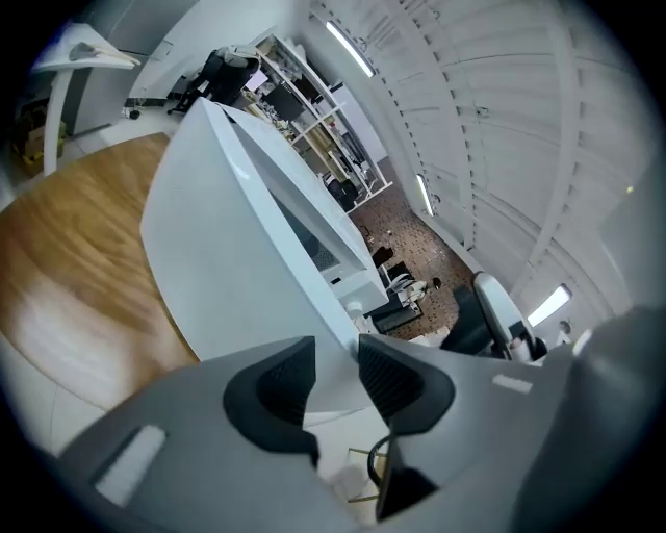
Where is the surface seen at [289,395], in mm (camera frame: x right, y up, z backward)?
(-28, -84, -81)

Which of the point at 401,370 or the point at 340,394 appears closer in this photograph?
the point at 401,370

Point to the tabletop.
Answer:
(74,280)

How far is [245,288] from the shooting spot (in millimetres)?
115

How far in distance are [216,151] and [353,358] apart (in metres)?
0.213

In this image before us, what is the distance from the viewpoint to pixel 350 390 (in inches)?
4.58

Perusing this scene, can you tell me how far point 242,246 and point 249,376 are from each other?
9.1cm

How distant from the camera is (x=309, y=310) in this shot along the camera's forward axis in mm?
110

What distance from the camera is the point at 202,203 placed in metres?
0.112

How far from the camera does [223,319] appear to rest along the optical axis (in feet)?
0.404

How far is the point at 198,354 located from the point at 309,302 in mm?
173

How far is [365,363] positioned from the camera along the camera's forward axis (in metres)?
0.102

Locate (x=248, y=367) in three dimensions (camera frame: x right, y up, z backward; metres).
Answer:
(-0.040, -0.049, -0.059)

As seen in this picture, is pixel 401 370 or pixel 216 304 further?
pixel 216 304

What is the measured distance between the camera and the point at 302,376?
0.095 m

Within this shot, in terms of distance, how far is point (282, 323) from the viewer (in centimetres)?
11.4

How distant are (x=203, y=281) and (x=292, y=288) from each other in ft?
0.305
